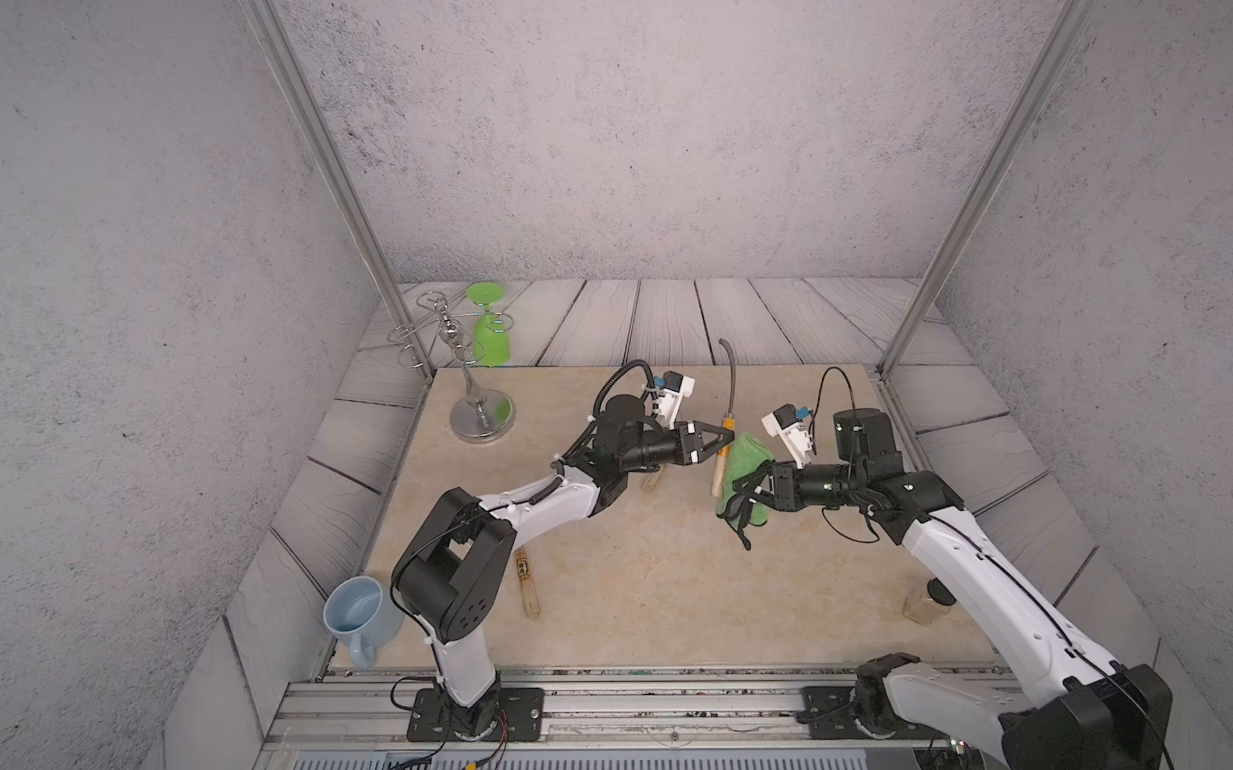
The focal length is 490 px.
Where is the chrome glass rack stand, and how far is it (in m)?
(485, 417), 1.135 m
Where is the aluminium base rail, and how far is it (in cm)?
(748, 708), 76.2 cm
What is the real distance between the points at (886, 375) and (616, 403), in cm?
90.2
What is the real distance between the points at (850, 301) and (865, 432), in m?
0.644
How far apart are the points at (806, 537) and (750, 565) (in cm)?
13.2
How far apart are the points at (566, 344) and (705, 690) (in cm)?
80.2
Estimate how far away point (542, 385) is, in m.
1.210
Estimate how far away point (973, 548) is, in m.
0.486
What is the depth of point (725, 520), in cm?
76.5
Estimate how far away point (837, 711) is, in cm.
72.7
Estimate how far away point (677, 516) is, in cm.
97.5
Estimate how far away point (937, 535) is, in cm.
50.3
